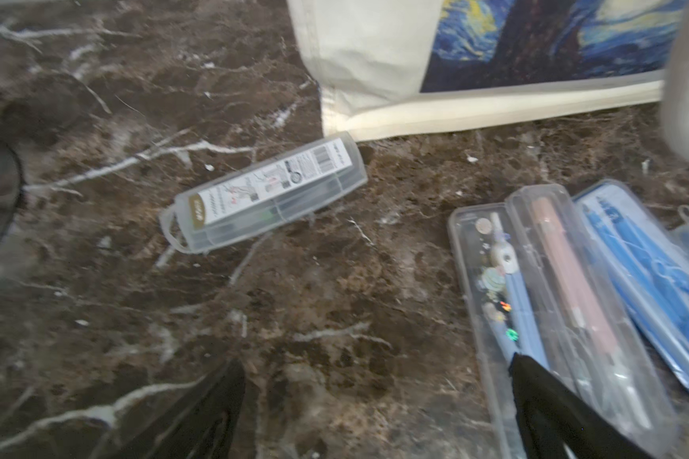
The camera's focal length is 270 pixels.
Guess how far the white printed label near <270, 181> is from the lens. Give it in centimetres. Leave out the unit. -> 18.2
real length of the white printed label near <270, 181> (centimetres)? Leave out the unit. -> 11.0
